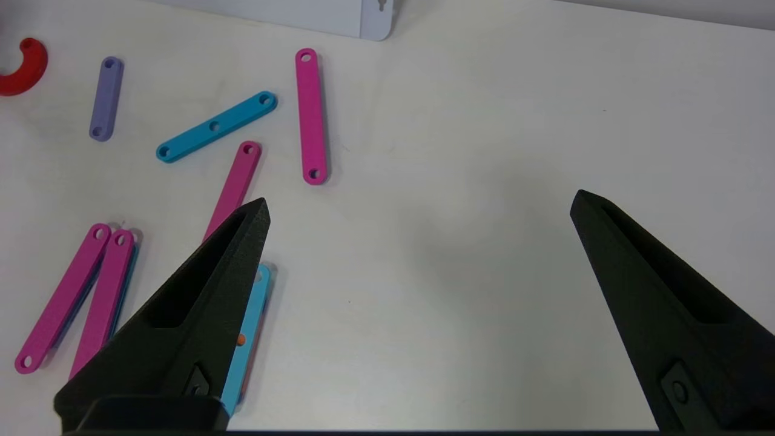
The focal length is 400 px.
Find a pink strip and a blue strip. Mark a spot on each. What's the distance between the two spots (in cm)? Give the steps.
Pink strip: at (55, 315), depth ≈ 32.0 cm
Blue strip: at (240, 371), depth ≈ 29.5 cm
Offset across the image ≈ 16.5 cm
Depth offset = 32.0 − 29.5 = 2.5 cm
Straight-line distance = √(offset across the image² + depth offset²) = √(16.5² + 2.5²) = 16.7 cm
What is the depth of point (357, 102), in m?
0.352
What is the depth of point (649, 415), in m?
0.273
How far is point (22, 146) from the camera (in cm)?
37.6
